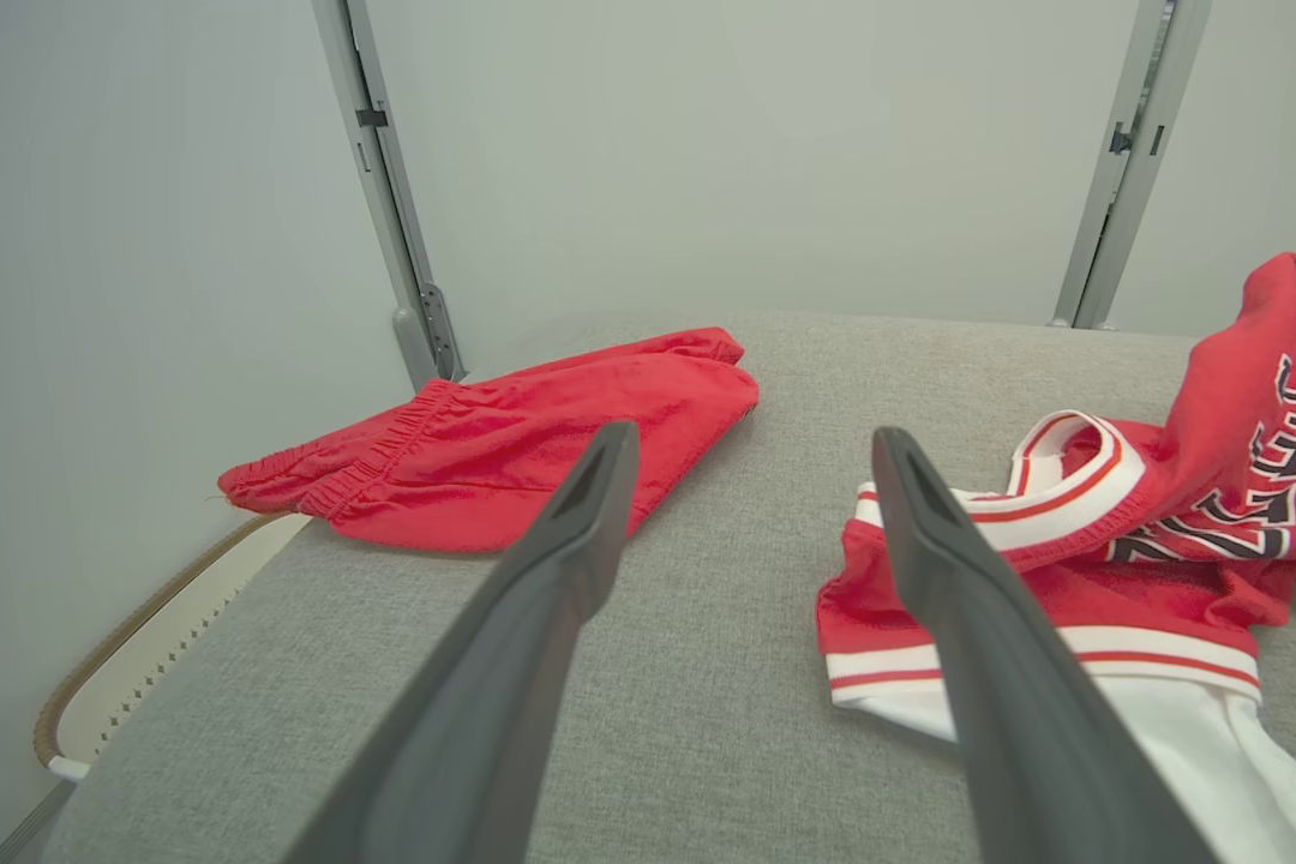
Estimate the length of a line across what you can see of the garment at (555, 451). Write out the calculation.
True size ≈ 27.6 cm
Edges: (253, 510), (743, 415)
Size in the image = √((743 - 253)² + (510 - 415)²) = 499 px
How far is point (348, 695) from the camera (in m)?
0.218
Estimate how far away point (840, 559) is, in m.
0.264
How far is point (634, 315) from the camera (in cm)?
53.4
